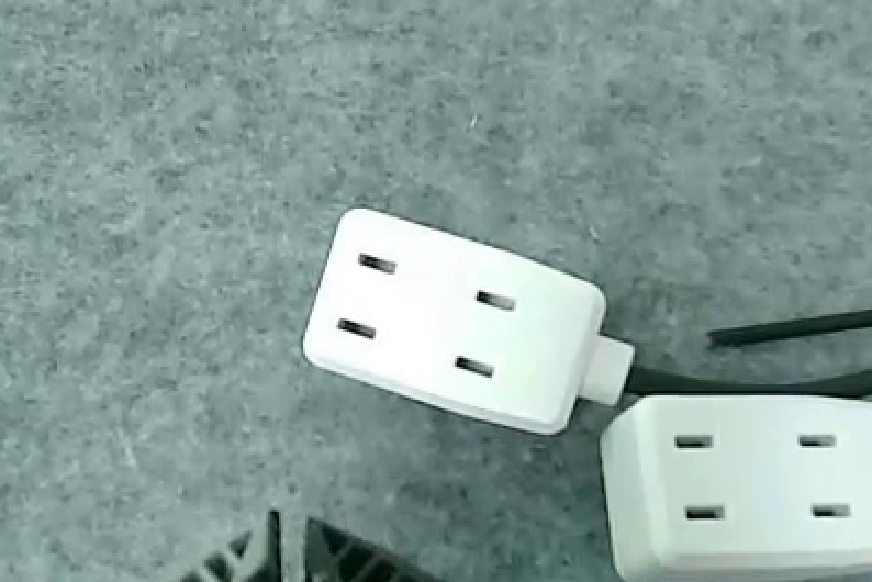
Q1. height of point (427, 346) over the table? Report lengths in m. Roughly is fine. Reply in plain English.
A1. Relative to the table, the height of point (427, 346) is 0.02 m.

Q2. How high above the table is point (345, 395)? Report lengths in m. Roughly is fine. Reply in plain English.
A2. Measured up from the table, point (345, 395) is at 0.00 m.

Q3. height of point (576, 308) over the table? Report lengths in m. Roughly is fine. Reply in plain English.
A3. Point (576, 308) is 0.03 m above the table.

